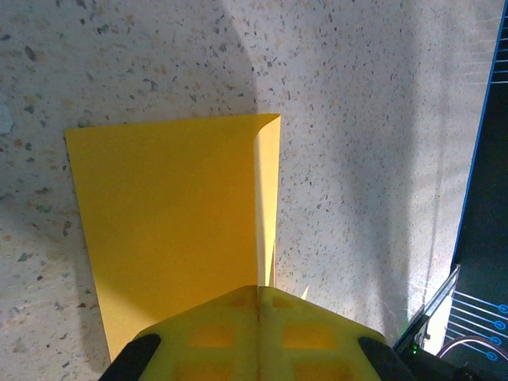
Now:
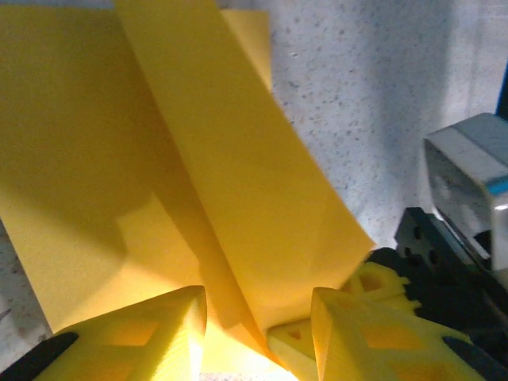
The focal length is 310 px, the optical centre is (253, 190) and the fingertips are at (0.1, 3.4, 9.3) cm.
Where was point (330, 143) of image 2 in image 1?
[301, 217]
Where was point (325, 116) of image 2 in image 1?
[295, 195]
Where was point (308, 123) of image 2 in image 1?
[280, 203]
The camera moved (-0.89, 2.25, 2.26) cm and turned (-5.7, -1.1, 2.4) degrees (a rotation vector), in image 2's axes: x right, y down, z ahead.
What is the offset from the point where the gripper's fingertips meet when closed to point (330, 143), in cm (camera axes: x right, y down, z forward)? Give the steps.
Same point in image 1: (301, 217)
Lens distortion: small
Corrected for the turn = (301, 217) rotated by (5.7, 1.1, -2.4) degrees = (307, 184)
Shift in y = 184 - 143 = 41 px
Pixels from centre = 184 - 190 = -6 px
Depth = (focal length * move down - pixels from centre * move ahead) / shift = (310 * 2.25 - (-6) * 2.26) / 41 = (697.5 - (-13.56)) / 41 = 711.06 / 41 = 17.3 cm
Right of the camera = (x - centre x) * depth / focal length = (330 - 253) * 17.3 / 310 = 4.3 cm
Down from the camera = (y - centre y) * depth / focal length = (143 - 190) * 17.3 / 310 = -2.6 cm
Offset = (right, down, depth) - fingertips = (4.3, -2.6, 17.3) - (0.1, 3.4, 9.3) = (4.2, -6.0, 8.0) cm
Between the fingers? no
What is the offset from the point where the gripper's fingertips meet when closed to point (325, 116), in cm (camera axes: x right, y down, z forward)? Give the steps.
Same point in image 1: (295, 195)
Lens distortion: small
Corrected for the turn = (295, 195) rotated by (5.7, 1.1, -2.4) degrees = (301, 162)
Shift in y = 162 - 116 = 46 px
Pixels from centre = 162 - 190 = -28 px
Depth = (focal length * move down - pixels from centre * move ahead) / shift = (310 * 2.25 - (-28) * 2.26) / 46 = (697.5 - (-63.28)) / 46 = 760.78 / 46 = 16.5 cm
Right of the camera = (x - centre x) * depth / focal length = (325 - 253) * 16.5 / 310 = 3.8 cm
Down from the camera = (y - centre y) * depth / focal length = (116 - 190) * 16.5 / 310 = -3.9 cm
Offset = (right, down, depth) - fingertips = (3.8, -3.9, 16.5) - (0.1, 3.4, 9.3) = (3.7, -7.3, 7.2) cm
Between the fingers? no
